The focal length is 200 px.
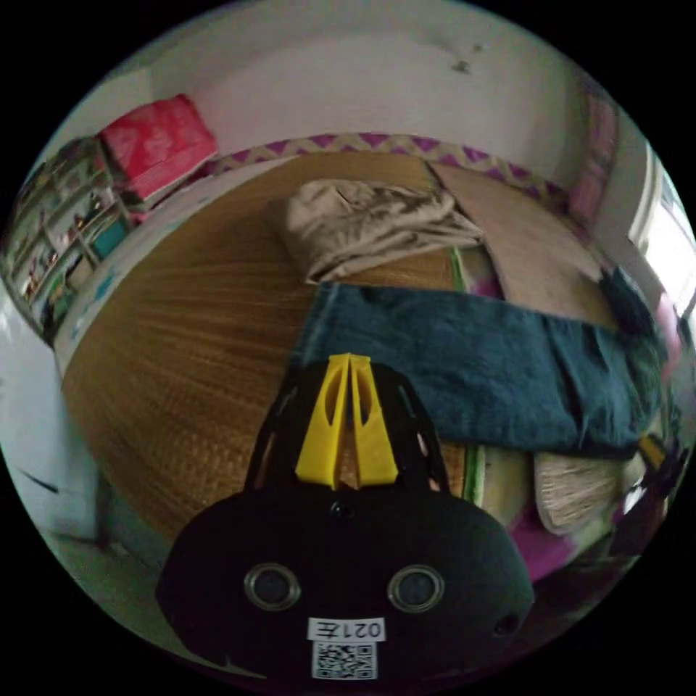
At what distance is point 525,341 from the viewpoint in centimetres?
26.2

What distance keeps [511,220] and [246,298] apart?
92.6 centimetres

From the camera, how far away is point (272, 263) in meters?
0.354

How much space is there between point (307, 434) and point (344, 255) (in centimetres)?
28.0

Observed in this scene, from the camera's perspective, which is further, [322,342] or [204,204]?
[204,204]

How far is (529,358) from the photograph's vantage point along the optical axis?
0.248 meters

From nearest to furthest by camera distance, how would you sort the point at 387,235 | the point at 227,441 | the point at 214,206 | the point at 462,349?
the point at 227,441 < the point at 462,349 < the point at 387,235 < the point at 214,206

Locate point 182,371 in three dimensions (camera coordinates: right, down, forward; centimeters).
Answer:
(-25.4, 2.5, 24.3)

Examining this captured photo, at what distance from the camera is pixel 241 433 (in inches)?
7.98

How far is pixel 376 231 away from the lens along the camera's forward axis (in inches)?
11.52

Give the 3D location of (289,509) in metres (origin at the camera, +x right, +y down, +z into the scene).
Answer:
(-0.017, 0.043, 0.046)

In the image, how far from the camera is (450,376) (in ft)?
0.756

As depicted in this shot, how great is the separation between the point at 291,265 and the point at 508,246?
0.564 meters

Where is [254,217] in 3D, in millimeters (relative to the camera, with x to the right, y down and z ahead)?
(-297, -415, 496)

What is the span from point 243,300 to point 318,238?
0.158 metres

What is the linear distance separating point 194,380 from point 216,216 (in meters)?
0.715

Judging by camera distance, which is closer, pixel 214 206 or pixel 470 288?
pixel 470 288

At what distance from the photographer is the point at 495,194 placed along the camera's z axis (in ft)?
2.403

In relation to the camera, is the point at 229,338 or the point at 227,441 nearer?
the point at 227,441

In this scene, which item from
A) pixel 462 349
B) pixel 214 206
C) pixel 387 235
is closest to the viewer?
pixel 462 349

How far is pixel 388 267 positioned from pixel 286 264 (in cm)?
18.7

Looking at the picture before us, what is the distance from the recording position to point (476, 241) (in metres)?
0.393

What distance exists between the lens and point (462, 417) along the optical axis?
0.206 metres
